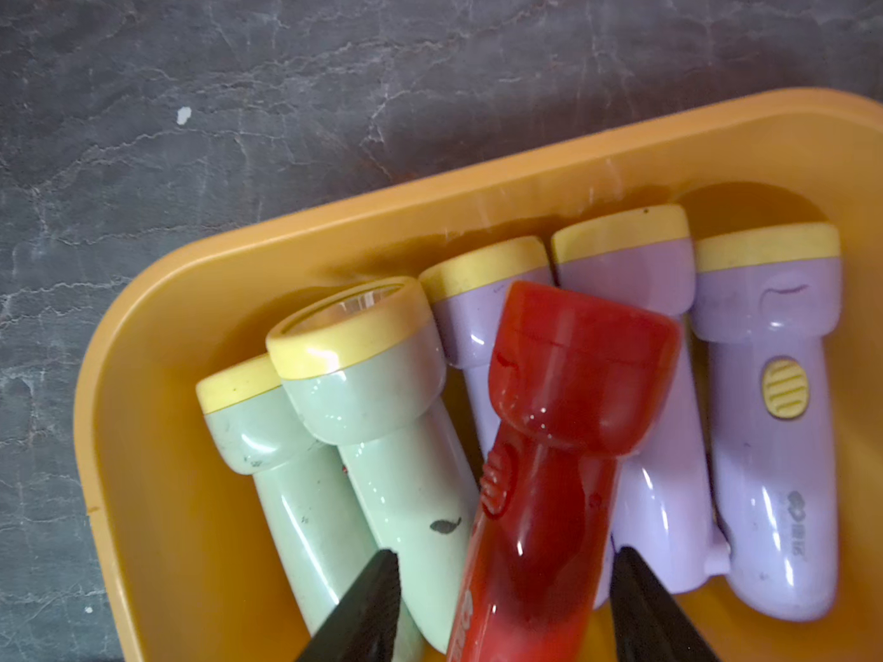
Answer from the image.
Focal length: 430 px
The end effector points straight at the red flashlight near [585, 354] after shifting 1.8 centimeters to the right and 4.2 centimeters up.
